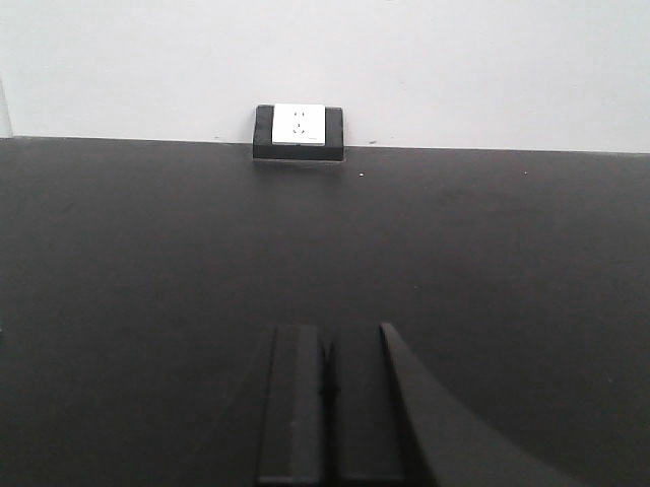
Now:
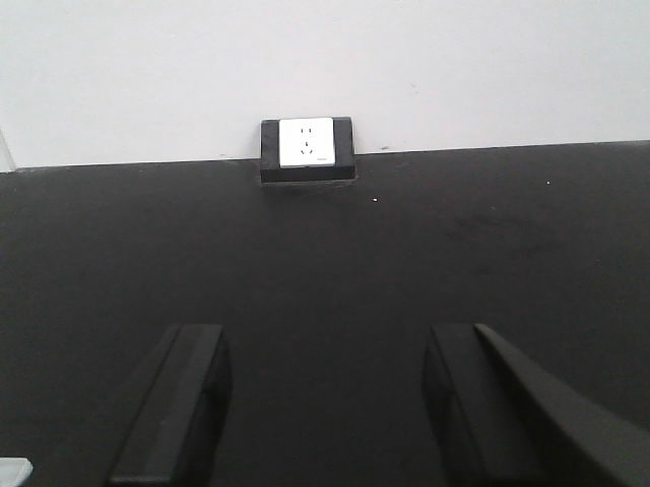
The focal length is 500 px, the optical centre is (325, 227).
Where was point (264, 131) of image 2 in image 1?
[259, 113]
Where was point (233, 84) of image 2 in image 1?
[233, 67]
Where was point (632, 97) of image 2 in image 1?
[604, 108]
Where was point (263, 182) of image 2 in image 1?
[255, 158]
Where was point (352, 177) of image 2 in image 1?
[341, 159]
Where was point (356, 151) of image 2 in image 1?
[346, 142]
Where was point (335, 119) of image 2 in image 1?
[327, 107]
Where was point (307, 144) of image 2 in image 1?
[299, 125]
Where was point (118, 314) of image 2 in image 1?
[100, 235]
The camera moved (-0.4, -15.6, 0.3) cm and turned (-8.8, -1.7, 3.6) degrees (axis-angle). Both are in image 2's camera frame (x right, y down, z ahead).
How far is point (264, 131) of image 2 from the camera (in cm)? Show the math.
Match in image 1: (259, 113)
Lens distortion: small
Without the rotation = (259, 113) rotated by (8.8, 1.7, -3.6) degrees = (261, 33)
Shift in y = 33 - 131 = -98 px
Pixels from centre = 33 - 227 = -194 px
Depth = (focal length * move down - pixels from centre * move ahead) / shift = (500 * (-15.6) - (-194) * 0.3) / (-98) = (-7800 - (-58.2)) / (-98) = -7741.8 / (-98) = 79.0 cm
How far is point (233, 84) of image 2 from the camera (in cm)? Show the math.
Match in image 1: (233, 67)
Lens distortion: small
Without the rotation = (233, 67) rotated by (8.8, 1.7, -3.6) degrees = (230, -15)
Shift in y = -15 - 84 = -99 px
Pixels from centre = -15 - 227 = -242 px
Depth = (focal length * move down - pixels from centre * move ahead) / shift = (500 * (-15.6) - (-242) * 0.3) / (-99) = (-7800 - (-72.6)) / (-99) = -7727.4 / (-99) = 78.1 cm
